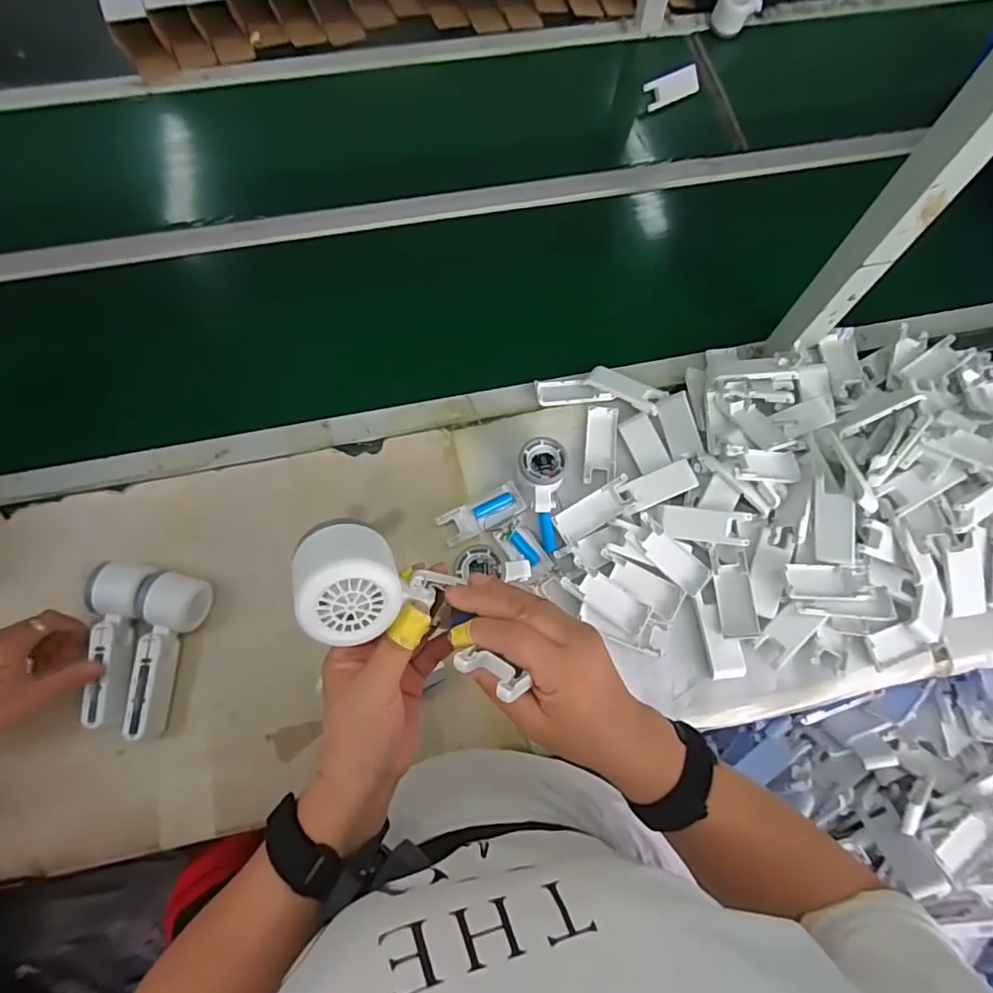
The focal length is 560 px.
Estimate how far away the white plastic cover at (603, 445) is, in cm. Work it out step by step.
Edge pixels: (595, 406), (592, 482)
True span ≈ 9.9 cm
Span in the image = √((595 − 592)² + (482 − 406)²) = 76 px
Depth = focal length × true span / span in the image = 560 × 9.9 / 76 = 72.9 cm
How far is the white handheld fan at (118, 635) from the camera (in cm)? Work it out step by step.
Edge pixels: (125, 563), (85, 728)
True span ≈ 18.6 cm
Span in the image = √((125 − 85)² + (728 − 563)²) = 170 px
Depth = focal length × true span / span in the image = 560 × 18.6 / 170 = 61.3 cm
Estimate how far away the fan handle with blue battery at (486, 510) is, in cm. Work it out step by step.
Edge pixels: (448, 541), (525, 503)
True span ≈ 10.6 cm
Span in the image = √((525 − 448)² + (541 − 503)²) = 86 px
Depth = focal length × true span / span in the image = 560 × 10.6 / 86 = 69.0 cm
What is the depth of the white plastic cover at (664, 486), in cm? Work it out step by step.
Edge pixels: (625, 510), (698, 479)
True span ≈ 9.7 cm
Span in the image = √((698 − 625)² + (510 − 479)²) = 79 px
Depth = focal length × true span / span in the image = 560 × 9.7 / 79 = 68.8 cm
